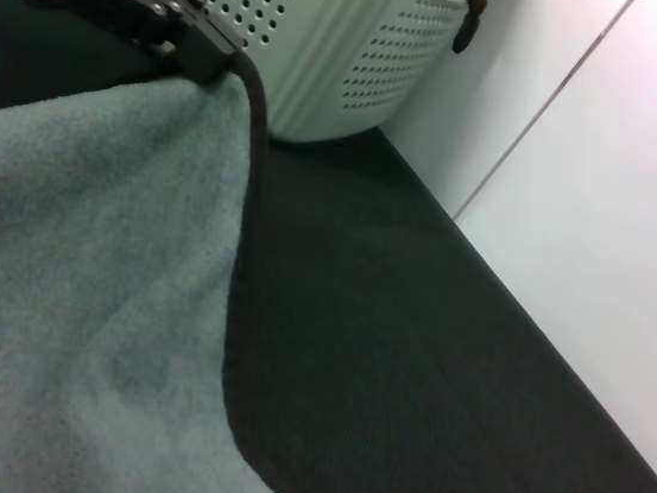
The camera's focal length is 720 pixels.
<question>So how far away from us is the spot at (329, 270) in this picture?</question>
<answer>roughly 389 millimeters</answer>
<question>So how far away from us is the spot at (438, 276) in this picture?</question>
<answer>roughly 461 millimeters</answer>
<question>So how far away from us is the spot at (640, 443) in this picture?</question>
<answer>roughly 453 millimeters</answer>
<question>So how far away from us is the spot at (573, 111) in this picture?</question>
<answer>roughly 508 millimeters</answer>
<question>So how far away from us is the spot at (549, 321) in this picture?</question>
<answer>roughly 509 millimeters</answer>
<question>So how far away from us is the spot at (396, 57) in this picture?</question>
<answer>roughly 464 millimeters</answer>
